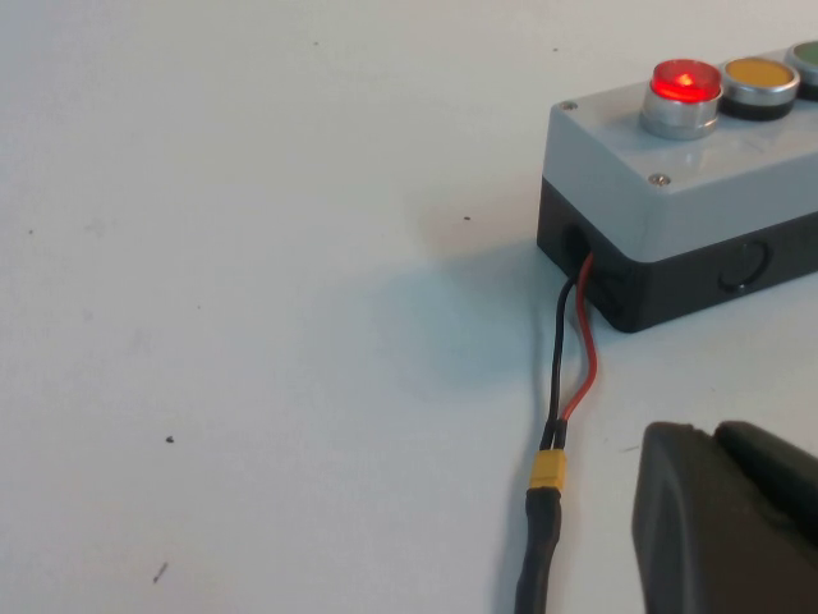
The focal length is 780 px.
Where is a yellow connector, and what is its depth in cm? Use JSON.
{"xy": [552, 470], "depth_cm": 24.5}
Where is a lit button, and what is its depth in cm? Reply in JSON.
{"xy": [684, 83], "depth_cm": 27.3}
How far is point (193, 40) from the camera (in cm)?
55.1
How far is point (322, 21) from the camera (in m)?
0.569
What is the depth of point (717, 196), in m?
0.269
